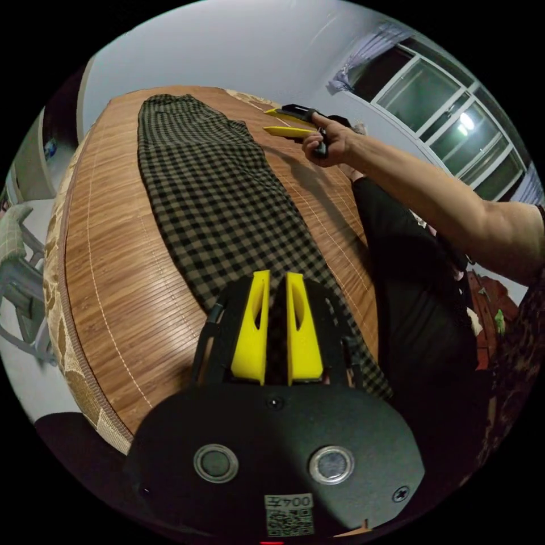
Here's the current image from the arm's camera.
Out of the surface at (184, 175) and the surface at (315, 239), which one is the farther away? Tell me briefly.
Looks like the surface at (315, 239).

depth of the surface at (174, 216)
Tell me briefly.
I'd say 15 cm.

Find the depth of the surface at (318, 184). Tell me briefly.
Close to 36 cm.

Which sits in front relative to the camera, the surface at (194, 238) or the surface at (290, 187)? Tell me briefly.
Going with the surface at (194, 238).

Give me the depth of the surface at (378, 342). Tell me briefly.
Around 25 cm.

